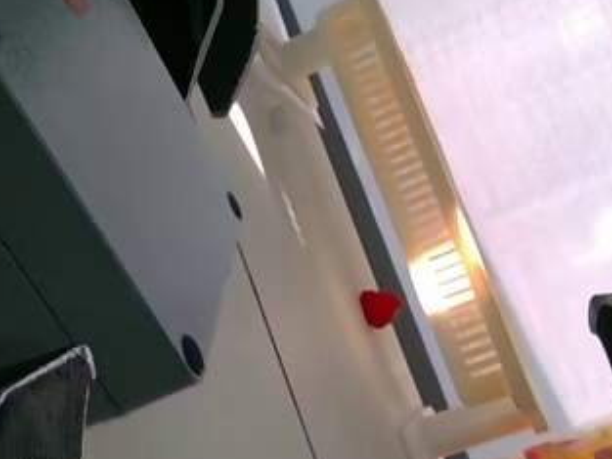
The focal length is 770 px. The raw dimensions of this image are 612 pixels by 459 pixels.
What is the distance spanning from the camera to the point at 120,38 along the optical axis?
0.517 ft

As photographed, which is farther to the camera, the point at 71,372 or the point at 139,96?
the point at 139,96

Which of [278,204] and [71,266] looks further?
[278,204]

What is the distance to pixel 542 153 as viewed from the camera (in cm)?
73.0

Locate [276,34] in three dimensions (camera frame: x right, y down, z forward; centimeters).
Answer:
(-2.5, -16.5, 65.4)

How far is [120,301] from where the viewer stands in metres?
0.12

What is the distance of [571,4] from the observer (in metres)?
0.72

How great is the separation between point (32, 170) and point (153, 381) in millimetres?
40

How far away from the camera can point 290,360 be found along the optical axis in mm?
347

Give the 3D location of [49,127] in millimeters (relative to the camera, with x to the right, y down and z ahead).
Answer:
(-38, -15, 109)

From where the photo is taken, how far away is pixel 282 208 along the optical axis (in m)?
0.49

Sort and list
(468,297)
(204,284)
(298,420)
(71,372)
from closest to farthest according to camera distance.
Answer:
(71,372)
(204,284)
(298,420)
(468,297)

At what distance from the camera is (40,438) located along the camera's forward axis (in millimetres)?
80

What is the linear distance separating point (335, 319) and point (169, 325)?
36.9 centimetres

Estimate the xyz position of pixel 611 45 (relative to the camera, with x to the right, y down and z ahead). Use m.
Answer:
(0.277, -0.165, 0.713)

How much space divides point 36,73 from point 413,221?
0.43 m

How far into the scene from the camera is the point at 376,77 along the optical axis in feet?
1.82

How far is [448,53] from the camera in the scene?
2.452 ft

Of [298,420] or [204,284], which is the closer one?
[204,284]

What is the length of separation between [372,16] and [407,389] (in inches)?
11.03

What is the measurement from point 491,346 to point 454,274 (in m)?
0.06

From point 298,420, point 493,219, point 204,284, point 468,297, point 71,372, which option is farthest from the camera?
point 493,219

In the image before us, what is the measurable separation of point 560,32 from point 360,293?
339 mm
